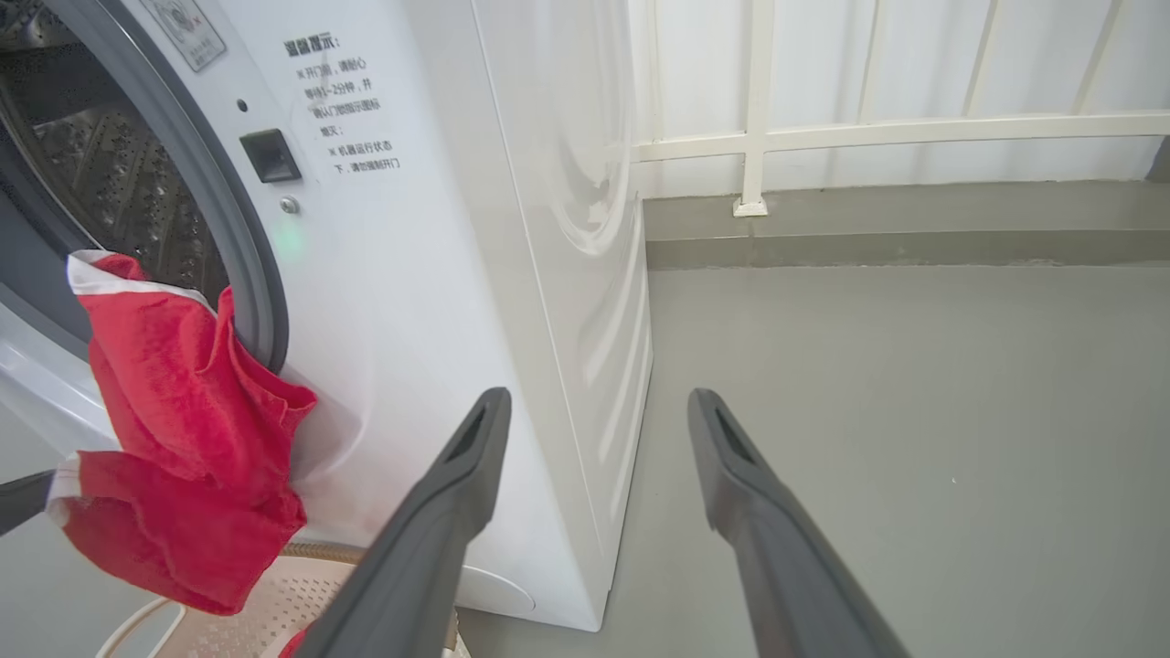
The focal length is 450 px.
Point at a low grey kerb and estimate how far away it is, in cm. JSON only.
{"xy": [914, 238], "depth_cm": 90.4}
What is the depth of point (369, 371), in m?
0.27
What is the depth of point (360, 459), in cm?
32.5
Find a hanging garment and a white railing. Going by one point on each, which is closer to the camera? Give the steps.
Hanging garment: at (184, 412), depth: about 29.8 cm
White railing: at (759, 137), depth: about 96.7 cm
Comparison: 29.8 < 96.7
Closer to the camera: hanging garment
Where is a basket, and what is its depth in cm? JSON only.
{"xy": [275, 603], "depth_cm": 46.8}
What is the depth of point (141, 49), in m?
0.19
